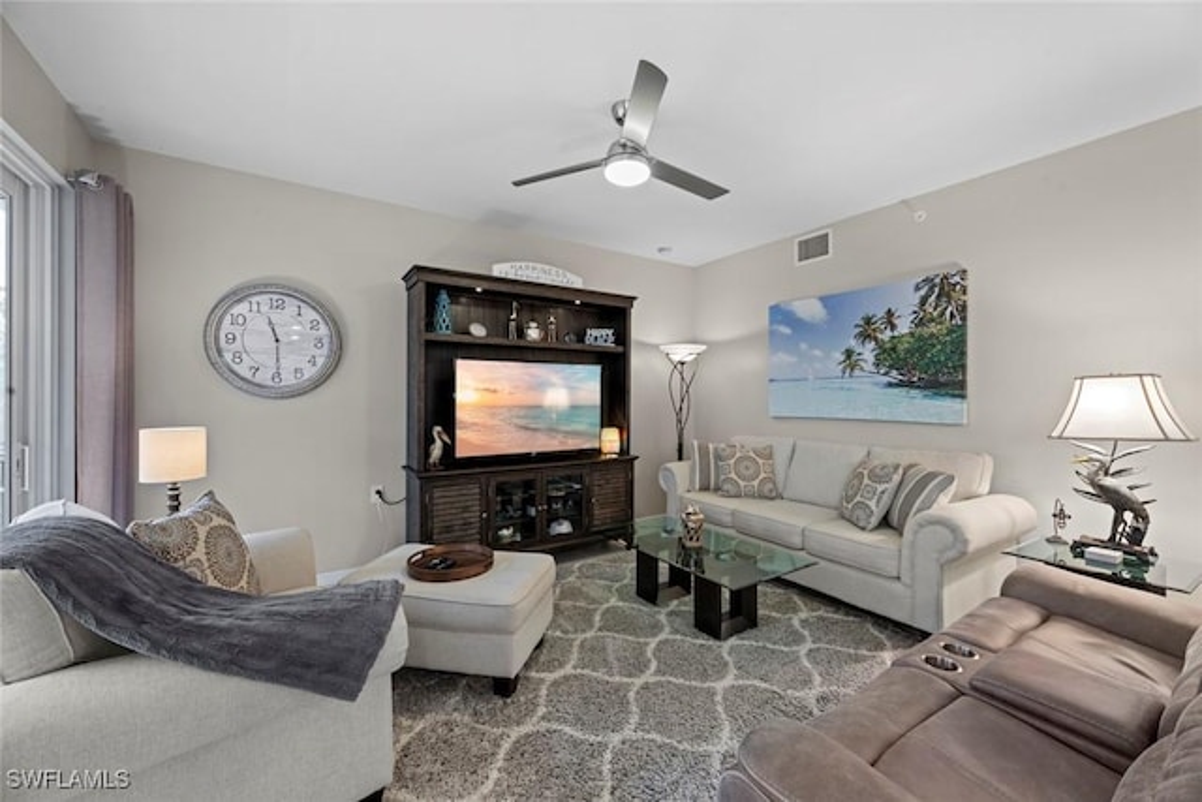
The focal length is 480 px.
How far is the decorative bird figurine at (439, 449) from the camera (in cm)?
329.4
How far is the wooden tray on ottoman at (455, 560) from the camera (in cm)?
215.0
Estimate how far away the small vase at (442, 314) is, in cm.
330.7
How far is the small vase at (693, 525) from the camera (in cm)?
272.1
